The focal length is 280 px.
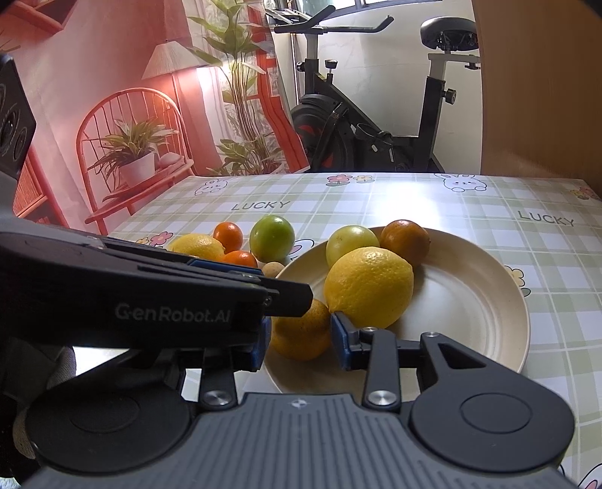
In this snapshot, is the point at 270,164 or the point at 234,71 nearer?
the point at 234,71

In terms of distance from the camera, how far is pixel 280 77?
109.3cm

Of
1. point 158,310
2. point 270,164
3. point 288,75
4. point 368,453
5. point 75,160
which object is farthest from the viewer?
point 288,75

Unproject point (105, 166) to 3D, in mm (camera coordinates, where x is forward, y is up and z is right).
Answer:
(719, 262, -619)

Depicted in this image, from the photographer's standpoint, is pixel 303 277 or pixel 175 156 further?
pixel 175 156

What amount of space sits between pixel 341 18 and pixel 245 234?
1.337 meters

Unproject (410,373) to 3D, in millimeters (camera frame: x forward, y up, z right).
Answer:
(142, -73, 65)

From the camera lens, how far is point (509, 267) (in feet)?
0.682

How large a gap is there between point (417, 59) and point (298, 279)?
1221 mm

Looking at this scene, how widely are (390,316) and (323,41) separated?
1501mm

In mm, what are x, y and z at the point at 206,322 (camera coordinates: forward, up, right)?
(77, -21, -27)

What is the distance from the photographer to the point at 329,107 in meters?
1.080

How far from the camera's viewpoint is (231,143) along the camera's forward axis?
107.0cm

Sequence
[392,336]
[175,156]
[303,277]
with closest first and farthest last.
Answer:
[392,336] < [303,277] < [175,156]

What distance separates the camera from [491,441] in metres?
0.034

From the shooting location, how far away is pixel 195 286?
0.073 meters

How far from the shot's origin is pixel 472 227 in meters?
0.270

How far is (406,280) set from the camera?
0.550 feet

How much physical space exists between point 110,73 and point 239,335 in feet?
3.201

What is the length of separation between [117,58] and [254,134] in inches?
26.16

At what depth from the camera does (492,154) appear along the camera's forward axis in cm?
46.5

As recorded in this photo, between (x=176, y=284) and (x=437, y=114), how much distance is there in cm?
97.5

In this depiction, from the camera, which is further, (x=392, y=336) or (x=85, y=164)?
(x=85, y=164)
